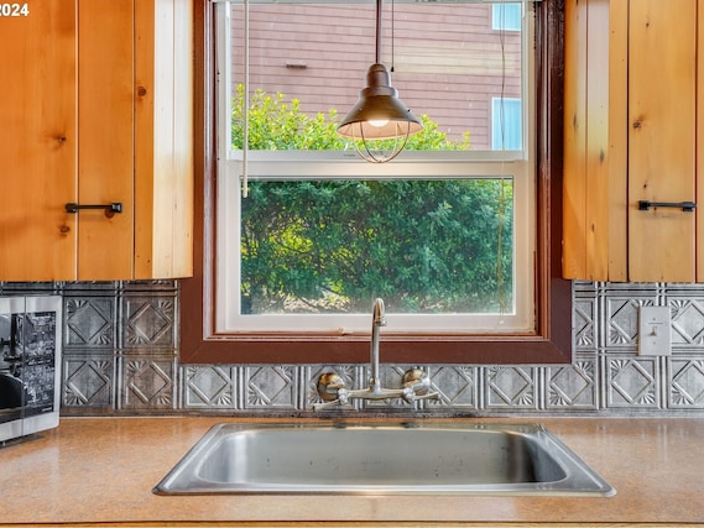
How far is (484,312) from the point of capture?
5.40 ft

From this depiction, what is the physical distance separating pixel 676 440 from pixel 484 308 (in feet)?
1.93

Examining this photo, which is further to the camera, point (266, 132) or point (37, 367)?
point (266, 132)

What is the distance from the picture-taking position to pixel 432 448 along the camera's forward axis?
1.45 m

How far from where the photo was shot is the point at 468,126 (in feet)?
5.49

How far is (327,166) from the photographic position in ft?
5.44

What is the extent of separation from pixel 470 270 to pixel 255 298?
25.8 inches

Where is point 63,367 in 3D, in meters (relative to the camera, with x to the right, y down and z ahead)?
(-0.82, 0.30, 1.60)

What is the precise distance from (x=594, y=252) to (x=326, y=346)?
751 millimetres

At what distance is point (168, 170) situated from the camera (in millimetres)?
1409

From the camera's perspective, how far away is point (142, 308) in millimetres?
1598

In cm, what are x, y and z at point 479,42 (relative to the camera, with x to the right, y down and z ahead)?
(39, -68, 168)

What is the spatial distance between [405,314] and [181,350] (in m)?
0.65

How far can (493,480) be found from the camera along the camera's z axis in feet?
4.68

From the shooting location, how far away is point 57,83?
1.30 meters

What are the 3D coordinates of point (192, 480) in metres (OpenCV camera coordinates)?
(-0.31, 0.42, 1.09)

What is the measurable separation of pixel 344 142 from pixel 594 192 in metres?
0.72

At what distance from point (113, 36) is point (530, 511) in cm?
133

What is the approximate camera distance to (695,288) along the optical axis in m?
1.54

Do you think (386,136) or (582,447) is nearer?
(582,447)

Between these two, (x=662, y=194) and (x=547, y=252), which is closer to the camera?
(x=662, y=194)
